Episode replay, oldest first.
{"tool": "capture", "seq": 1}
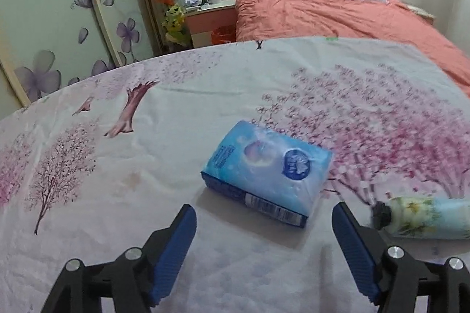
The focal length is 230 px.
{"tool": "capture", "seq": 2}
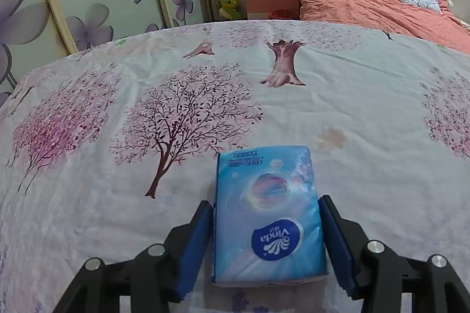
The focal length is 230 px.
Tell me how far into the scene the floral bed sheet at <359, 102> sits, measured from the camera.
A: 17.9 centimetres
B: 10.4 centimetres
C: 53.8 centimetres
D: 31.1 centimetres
A
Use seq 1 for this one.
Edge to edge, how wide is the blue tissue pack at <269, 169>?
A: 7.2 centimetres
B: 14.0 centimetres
A
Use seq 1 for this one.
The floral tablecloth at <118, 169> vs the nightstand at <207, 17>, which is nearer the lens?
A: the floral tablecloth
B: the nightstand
A
